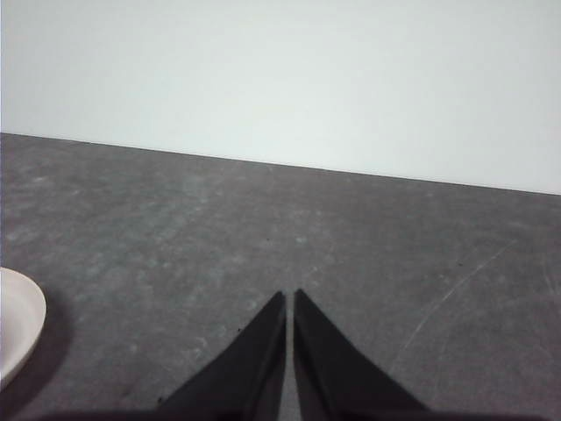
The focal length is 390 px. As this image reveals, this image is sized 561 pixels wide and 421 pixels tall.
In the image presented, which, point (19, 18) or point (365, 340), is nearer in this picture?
point (365, 340)

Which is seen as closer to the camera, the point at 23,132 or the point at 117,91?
the point at 117,91

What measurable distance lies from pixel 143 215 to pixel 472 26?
22.03 inches

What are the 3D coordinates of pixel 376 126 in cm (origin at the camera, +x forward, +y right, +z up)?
(68.8, 15.5, 14.4)

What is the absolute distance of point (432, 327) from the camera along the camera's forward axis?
36.0 cm

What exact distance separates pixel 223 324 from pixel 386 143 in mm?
473

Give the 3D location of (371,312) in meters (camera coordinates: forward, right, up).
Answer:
(0.373, 0.079, -0.097)

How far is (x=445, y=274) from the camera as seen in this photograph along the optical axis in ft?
1.454

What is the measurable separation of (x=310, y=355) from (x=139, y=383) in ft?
0.789

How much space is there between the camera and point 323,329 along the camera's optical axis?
0.312 ft

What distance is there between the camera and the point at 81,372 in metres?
0.287

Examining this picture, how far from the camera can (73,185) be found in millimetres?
595

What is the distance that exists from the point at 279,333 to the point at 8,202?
1.871ft

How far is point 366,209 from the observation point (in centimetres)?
59.1

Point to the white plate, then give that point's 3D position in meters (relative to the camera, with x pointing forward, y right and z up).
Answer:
(18,324), at (0.311, -0.211, -0.090)

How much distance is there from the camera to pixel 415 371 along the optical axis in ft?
1.025

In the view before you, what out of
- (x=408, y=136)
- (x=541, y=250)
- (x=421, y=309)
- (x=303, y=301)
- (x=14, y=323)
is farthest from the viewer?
(x=408, y=136)

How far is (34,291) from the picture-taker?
0.330 metres
